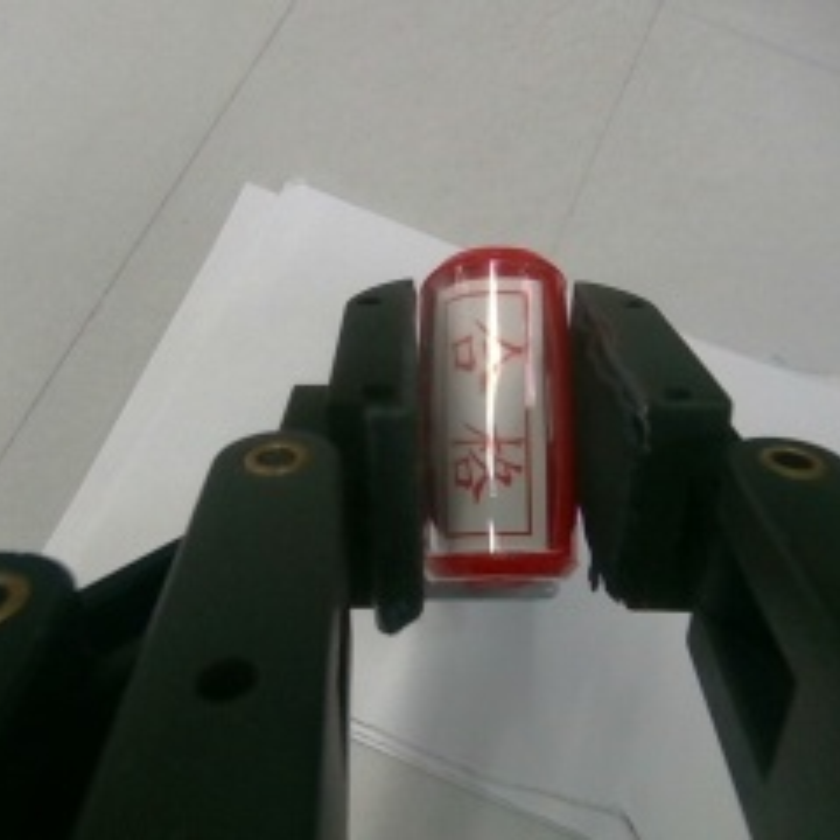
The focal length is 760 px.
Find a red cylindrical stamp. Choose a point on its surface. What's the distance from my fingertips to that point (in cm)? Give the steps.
Where the fingertips would meet: at (474, 387), depth ≈ 10.8 cm
Red cylindrical stamp: at (495, 341), depth ≈ 10.6 cm
Forward = object depth - fingertip depth = 10.6 - 10.8 = -0.2 cm
Right of the fingertips ≈ 0.3 cm
Down from the fingertips ≈ -0.6 cm
Straight-line distance = sqrt(forward^2 + right^2 + down^2) = sqrt((-0.2)^2 + 0.3^2 + (-0.6)^2) = 0.7 cm
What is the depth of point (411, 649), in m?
0.153
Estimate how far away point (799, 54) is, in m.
0.212
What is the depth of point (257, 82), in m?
0.197
